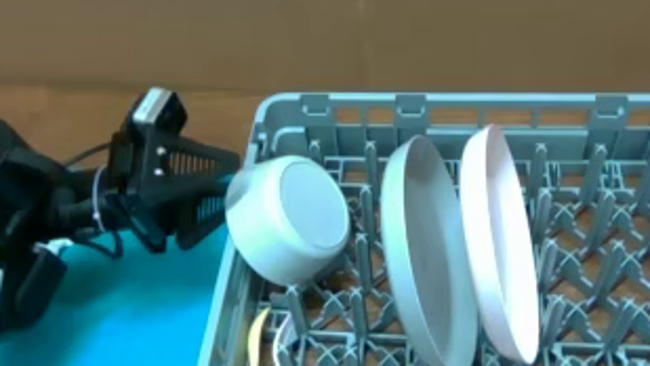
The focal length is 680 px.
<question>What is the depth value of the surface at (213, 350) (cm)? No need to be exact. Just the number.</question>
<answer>52</answer>
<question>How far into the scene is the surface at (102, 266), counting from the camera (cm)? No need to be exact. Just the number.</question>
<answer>70</answer>
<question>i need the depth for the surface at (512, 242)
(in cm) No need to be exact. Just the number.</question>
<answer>56</answer>
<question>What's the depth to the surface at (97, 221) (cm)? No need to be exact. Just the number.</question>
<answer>56</answer>
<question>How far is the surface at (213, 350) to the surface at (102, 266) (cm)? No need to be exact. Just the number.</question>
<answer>23</answer>
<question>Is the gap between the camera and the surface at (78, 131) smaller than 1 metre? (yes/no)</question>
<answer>yes</answer>
